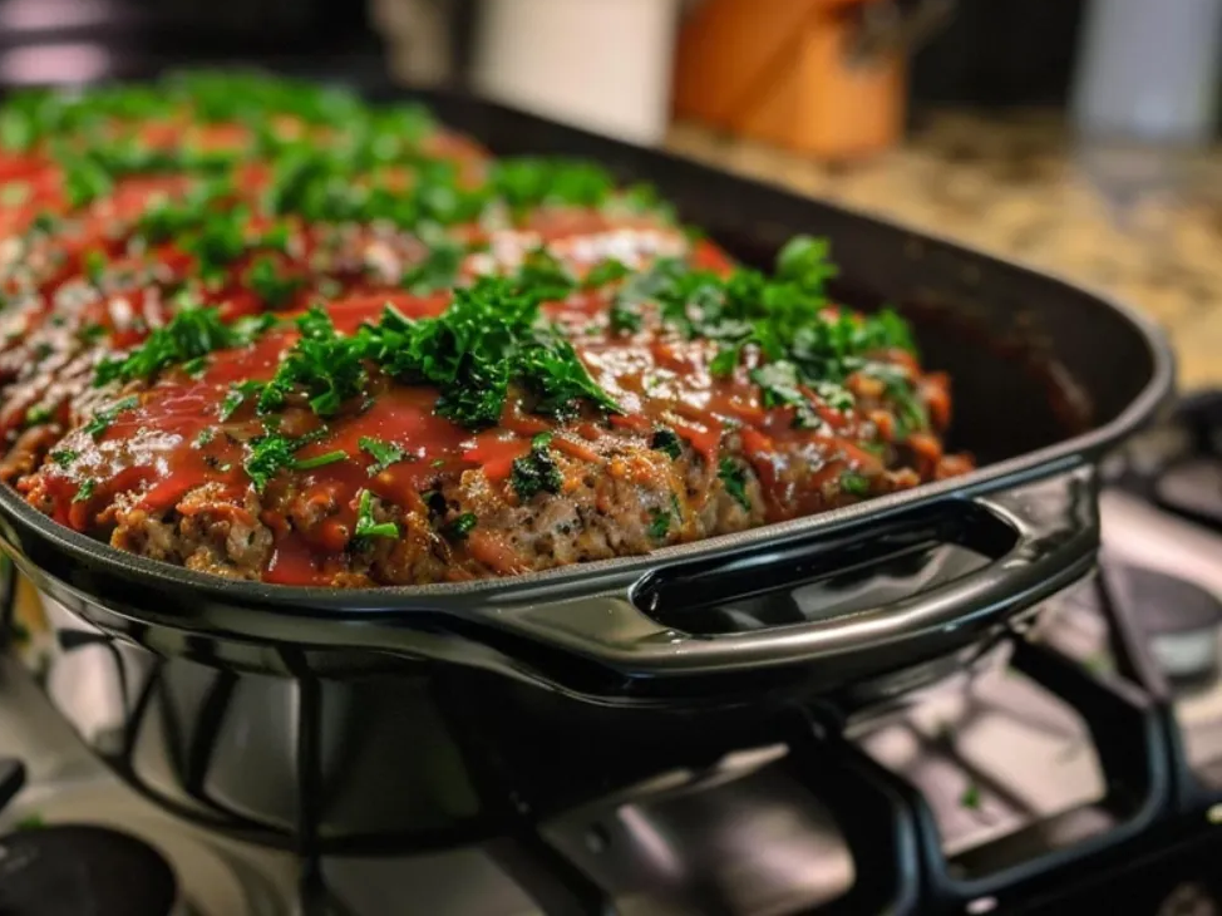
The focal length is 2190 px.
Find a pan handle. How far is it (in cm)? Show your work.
Location: (821, 644)
Endpoints: (517, 661), (1095, 540)
Apparent size = √((1095 - 517)² + (661 - 540)²) = 591 px
Real size ≈ 9.9 cm
Depth = focal length × real size / apparent size = 2190 × 9.9 / 591 = 36.7 cm
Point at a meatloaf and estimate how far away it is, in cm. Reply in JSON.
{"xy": [346, 335], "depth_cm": 45.4}
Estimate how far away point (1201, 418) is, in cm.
57.3
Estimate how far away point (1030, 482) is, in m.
0.40
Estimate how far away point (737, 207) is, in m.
0.60
